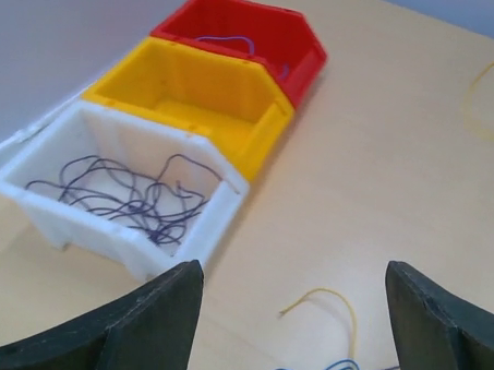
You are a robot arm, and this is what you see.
What's the white plastic bin at <89, 129>'s width? Answer: about 0.126 m
Sanity check: how long is the white plastic bin at <89, 129> really? Answer: about 0.186 m
Using depth, how far is the red plastic bin at <274, 36> from the white plastic bin at <89, 129>? Answer: about 0.258 m
The white plastic bin at <89, 129> and the red plastic bin at <274, 36>: which of them is farther from the lens? Answer: the red plastic bin
